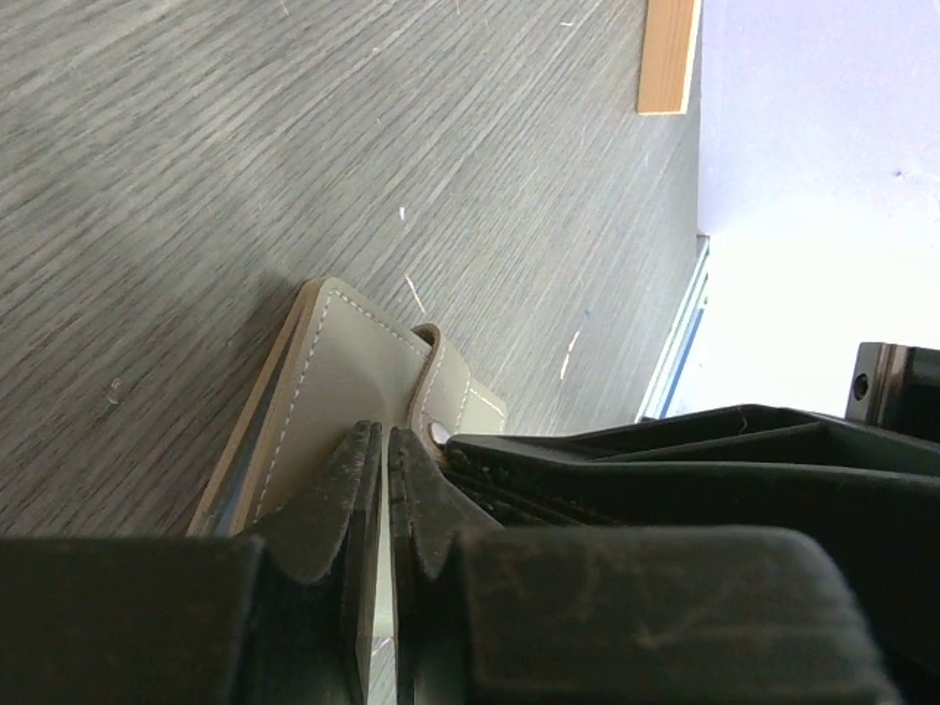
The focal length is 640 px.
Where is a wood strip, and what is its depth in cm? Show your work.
Pixel: (669, 44)
Edges: (642, 54), (693, 59)
Apparent span = √((693 - 642)² + (59 - 54)²) = 51 px
Actual span ≈ 2.5 cm
Distance = focal length × actual span / apparent span = 640 × 2.5 / 51 = 31.4 cm
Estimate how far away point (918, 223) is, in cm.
49.0
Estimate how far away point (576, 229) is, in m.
0.292
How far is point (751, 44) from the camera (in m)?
0.457
